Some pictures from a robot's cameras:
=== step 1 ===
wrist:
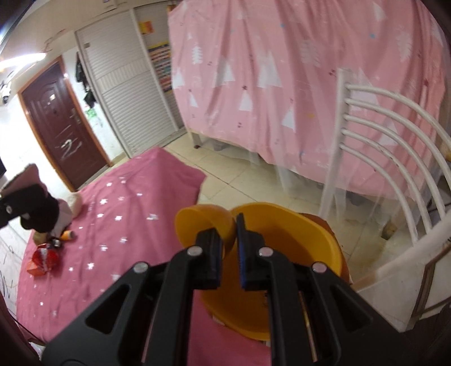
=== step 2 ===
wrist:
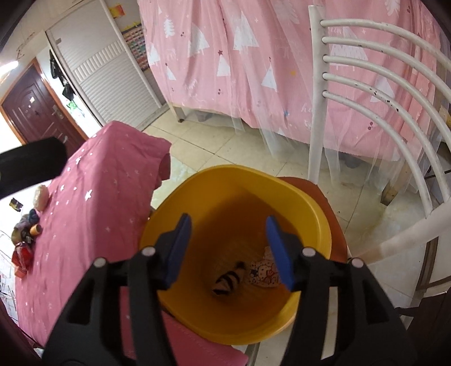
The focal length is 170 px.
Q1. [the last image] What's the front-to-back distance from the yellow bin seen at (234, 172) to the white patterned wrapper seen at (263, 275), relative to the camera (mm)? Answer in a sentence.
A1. How much farther the white patterned wrapper seen at (263, 275) is than the yellow bin seen at (234, 172) from the camera: 59 mm.

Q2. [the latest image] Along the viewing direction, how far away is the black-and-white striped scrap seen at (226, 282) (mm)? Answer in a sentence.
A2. Looking through the camera, the black-and-white striped scrap seen at (226, 282) is about 309 mm away.

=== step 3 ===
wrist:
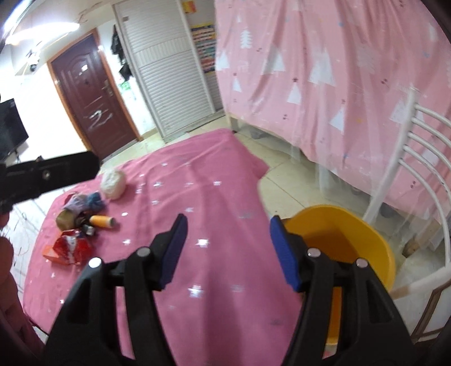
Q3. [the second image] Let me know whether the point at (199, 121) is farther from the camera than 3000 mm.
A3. Nope.

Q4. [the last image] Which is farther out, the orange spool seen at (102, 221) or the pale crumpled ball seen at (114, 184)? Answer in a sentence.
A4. Of the orange spool seen at (102, 221) and the pale crumpled ball seen at (114, 184), the camera is farther from the pale crumpled ball.

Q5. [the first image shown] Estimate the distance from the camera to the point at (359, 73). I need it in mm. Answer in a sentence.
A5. The point at (359, 73) appears at a camera distance of 515 mm.

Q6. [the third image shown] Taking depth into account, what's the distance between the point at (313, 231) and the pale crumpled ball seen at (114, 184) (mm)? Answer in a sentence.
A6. The point at (313, 231) and the pale crumpled ball seen at (114, 184) are 387 mm apart.

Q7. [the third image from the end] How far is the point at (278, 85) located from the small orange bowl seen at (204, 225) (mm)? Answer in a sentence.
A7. Going straight from the point at (278, 85) to the small orange bowl seen at (204, 225) covers 905 mm.

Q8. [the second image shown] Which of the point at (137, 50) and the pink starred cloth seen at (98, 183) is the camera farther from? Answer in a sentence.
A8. Comparing the point at (137, 50) with the pink starred cloth seen at (98, 183), the object at greater depth is the point at (137, 50).

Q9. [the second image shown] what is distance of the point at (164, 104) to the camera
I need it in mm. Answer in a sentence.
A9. The distance between the lens and the point at (164, 104) is 2070 mm.

